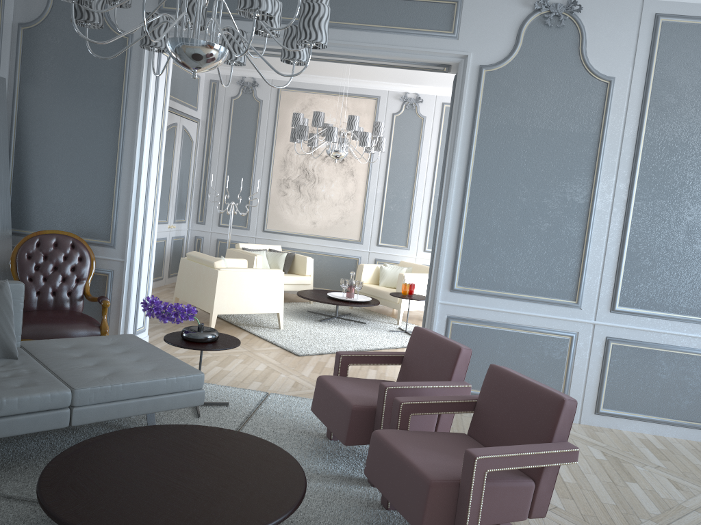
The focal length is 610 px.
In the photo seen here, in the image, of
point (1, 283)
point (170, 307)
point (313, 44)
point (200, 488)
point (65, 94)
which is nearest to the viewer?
point (200, 488)

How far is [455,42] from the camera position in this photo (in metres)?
3.81

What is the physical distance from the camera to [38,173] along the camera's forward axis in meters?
4.18

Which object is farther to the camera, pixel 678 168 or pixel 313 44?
pixel 678 168

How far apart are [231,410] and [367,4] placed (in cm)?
262

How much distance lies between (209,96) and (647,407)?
20.0 feet

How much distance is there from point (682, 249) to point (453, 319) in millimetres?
1468

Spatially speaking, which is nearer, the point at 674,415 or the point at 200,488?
the point at 200,488

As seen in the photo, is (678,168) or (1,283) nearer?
(1,283)

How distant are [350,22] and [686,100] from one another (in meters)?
2.12

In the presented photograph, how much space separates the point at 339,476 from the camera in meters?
2.71

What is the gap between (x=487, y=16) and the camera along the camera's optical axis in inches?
149

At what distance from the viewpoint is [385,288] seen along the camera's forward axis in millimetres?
6840

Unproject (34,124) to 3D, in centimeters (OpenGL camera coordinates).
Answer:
(-217, 87, -416)

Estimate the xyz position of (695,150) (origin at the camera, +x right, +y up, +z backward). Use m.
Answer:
(2.10, 0.62, -3.70)

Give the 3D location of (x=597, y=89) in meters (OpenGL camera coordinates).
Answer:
(1.52, 1.00, -3.74)

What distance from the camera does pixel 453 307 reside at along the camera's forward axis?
392cm

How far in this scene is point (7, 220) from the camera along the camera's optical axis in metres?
4.07

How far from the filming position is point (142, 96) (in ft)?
13.3

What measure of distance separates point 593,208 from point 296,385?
2.20m

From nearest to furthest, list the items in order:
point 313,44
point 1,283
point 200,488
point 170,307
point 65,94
point 200,488, point 313,44, point 1,283, point 170,307, point 65,94

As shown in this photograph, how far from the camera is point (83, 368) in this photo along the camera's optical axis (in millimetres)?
2691

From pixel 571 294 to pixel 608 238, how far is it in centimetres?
42
